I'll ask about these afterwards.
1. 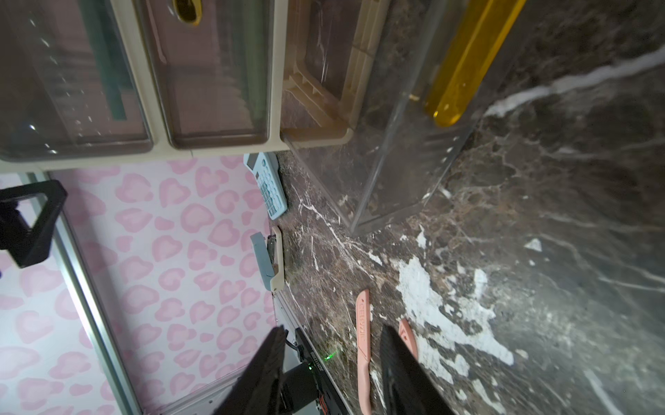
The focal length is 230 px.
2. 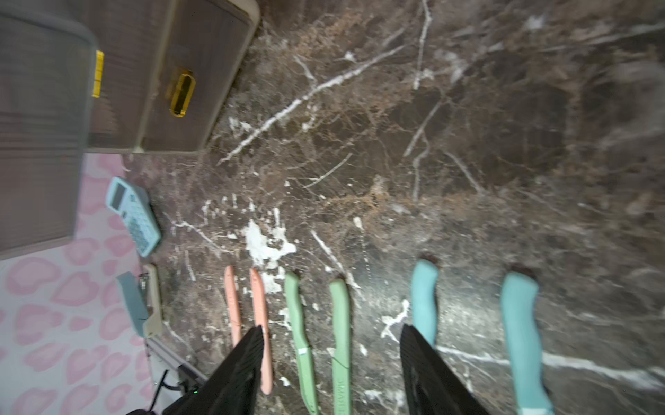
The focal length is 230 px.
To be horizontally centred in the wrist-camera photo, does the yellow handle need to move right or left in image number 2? right
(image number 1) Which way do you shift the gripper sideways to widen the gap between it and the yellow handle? left
